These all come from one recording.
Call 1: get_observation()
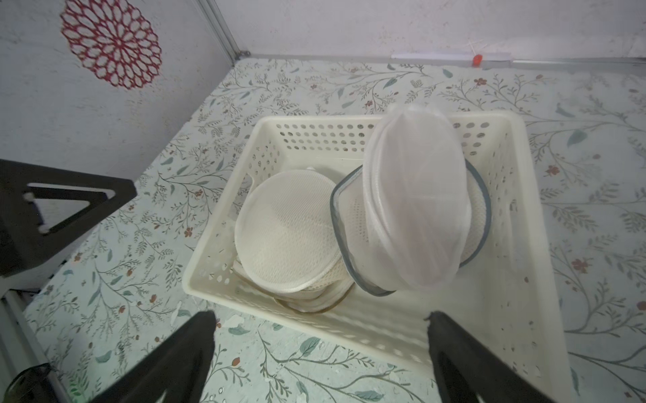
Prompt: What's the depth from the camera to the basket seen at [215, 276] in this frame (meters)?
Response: Looking through the camera, the basket seen at [215, 276] is about 0.292 m away.

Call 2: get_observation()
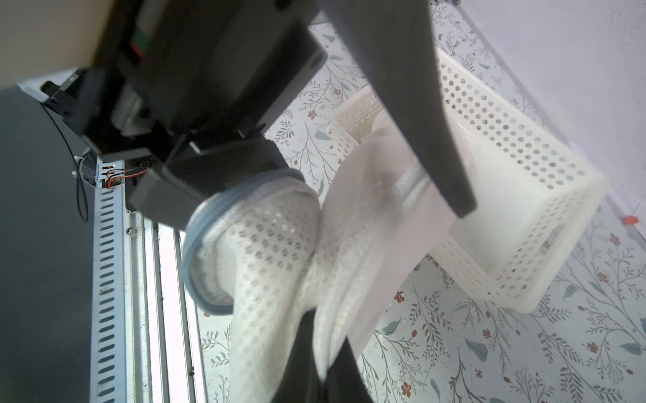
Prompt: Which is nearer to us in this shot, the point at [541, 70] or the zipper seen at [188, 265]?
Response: Looking at the point at [541, 70] and the zipper seen at [188, 265], what sits nearer the lens is the zipper seen at [188, 265].

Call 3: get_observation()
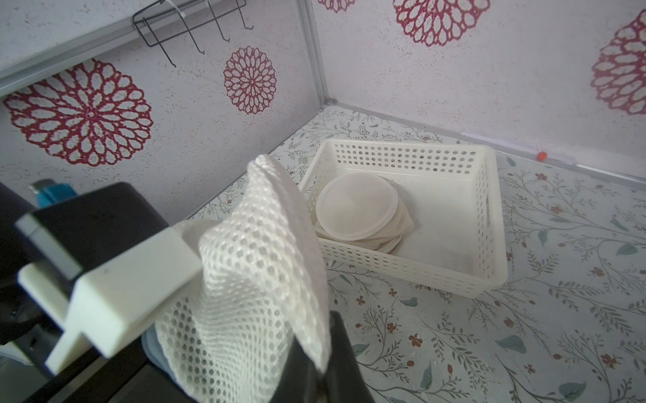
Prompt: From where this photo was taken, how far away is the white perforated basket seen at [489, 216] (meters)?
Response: The white perforated basket seen at [489, 216] sits 0.347 m from the camera.

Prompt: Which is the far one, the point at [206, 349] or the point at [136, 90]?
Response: Of the point at [206, 349] and the point at [136, 90], the more distant from the viewpoint is the point at [136, 90].

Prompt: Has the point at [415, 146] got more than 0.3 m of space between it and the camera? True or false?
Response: True.

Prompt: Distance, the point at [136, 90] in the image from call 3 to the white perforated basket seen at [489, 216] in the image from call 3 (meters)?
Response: Measured in 3D, the distance from the point at [136, 90] in the image from call 3 to the white perforated basket seen at [489, 216] in the image from call 3 is 0.726 m.

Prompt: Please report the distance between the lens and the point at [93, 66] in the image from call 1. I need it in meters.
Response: The z-distance from the camera to the point at [93, 66] in the image from call 1 is 0.469 m.

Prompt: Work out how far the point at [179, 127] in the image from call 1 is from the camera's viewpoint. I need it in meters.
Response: The point at [179, 127] in the image from call 1 is at a depth of 0.645 m.

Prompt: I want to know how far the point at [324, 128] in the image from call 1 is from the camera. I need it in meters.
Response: The photo places the point at [324, 128] in the image from call 1 at a depth of 0.339 m.

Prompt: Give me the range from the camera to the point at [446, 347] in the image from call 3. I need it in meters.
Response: The camera is separated from the point at [446, 347] in the image from call 3 by 0.318 m.

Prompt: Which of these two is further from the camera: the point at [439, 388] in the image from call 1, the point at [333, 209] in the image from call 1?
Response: Checking the point at [439, 388] in the image from call 1 against the point at [333, 209] in the image from call 1, the farther from the camera turns out to be the point at [333, 209] in the image from call 1.

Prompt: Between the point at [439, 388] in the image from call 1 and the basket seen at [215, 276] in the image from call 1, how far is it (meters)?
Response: In the real scene, the basket seen at [215, 276] in the image from call 1 and the point at [439, 388] in the image from call 1 are separated by 0.274 m, point to point.

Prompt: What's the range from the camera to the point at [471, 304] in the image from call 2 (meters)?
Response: The camera's distance to the point at [471, 304] in the image from call 2 comes out to 0.334 m.

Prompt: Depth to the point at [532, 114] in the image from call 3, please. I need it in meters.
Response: The depth of the point at [532, 114] in the image from call 3 is 0.476 m.

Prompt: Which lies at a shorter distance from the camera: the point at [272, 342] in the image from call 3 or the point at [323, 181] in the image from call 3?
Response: Of the point at [272, 342] in the image from call 3 and the point at [323, 181] in the image from call 3, the one in front from the camera's view is the point at [272, 342] in the image from call 3.

